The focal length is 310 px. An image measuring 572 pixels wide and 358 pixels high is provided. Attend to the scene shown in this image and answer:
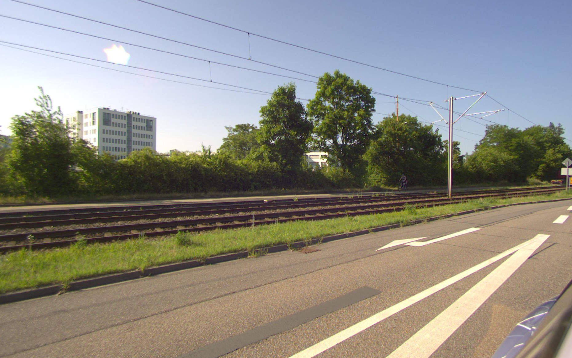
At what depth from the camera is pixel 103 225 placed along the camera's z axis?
30.9 ft

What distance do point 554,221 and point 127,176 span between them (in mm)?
21067

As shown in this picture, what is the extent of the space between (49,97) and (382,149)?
31.1m

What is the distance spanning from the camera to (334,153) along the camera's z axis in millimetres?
30596

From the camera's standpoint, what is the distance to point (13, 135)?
16157 mm

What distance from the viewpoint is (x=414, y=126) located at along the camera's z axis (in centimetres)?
3807

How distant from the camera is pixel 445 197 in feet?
74.9

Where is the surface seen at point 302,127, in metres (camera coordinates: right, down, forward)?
(1.40, -4.12, 25.61)

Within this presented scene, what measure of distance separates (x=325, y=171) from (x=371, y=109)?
776 cm

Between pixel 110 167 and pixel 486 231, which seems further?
pixel 110 167

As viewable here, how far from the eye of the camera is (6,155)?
1571cm

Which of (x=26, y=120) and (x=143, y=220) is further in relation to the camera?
(x=26, y=120)

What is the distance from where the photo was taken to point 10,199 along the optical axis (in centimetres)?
1522

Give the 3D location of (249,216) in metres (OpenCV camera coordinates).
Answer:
(-1.39, 1.33, 11.40)

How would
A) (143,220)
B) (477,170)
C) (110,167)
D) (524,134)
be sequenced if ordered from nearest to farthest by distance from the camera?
(143,220), (110,167), (477,170), (524,134)

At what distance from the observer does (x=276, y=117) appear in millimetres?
26398

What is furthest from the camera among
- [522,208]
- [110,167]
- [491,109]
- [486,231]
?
[491,109]

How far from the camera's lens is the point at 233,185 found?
77.6 ft

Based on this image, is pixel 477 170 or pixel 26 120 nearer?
pixel 26 120

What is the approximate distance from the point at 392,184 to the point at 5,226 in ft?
112

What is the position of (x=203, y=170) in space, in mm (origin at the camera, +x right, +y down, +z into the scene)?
(-6002, -557, 22130)

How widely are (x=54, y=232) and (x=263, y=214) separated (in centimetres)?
645

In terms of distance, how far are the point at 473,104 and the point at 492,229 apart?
639 inches
